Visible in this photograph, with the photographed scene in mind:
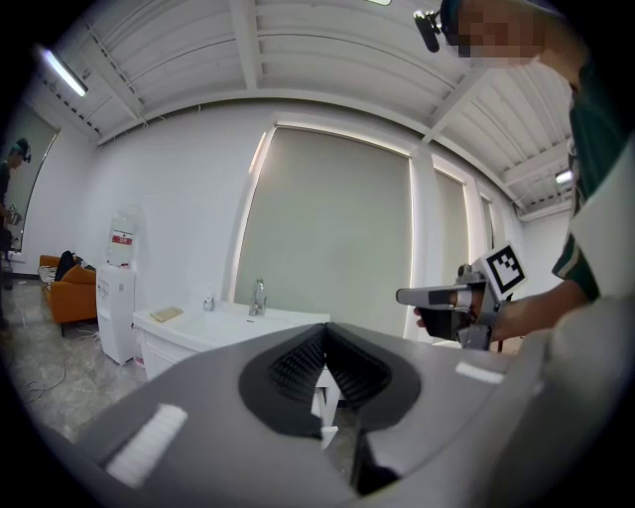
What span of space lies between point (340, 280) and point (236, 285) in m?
0.834

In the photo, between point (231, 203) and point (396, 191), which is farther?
point (396, 191)

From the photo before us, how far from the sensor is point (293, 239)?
3.851 ft

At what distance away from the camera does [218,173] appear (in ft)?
3.285

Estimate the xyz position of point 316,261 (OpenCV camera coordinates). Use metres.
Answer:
(-0.034, 0.068, 1.176)

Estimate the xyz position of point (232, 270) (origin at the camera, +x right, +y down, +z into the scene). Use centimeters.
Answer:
(-68.1, 13.7, 106.3)

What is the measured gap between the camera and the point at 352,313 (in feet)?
3.823

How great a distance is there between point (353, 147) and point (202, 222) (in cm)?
156.6

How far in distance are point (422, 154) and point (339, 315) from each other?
1.890m

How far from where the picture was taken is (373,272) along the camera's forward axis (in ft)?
4.036

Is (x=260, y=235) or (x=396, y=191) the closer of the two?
(x=260, y=235)

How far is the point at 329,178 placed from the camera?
1277mm

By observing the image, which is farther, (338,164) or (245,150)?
(338,164)

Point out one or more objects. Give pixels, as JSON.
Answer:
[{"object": "cabinet", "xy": [165, 355]}]

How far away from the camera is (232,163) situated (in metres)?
1.024

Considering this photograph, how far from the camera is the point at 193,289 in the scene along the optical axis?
880mm

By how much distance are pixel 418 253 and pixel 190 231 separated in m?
1.940

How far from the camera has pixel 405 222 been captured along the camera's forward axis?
1.332 m
